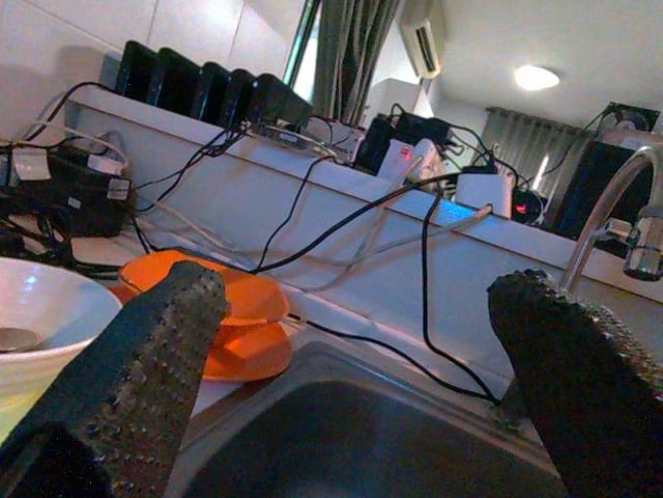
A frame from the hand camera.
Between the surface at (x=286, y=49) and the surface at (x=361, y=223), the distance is 99.4 cm.
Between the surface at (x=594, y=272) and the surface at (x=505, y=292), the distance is 47.5 cm.
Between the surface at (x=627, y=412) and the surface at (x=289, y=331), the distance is 52.3 cm.
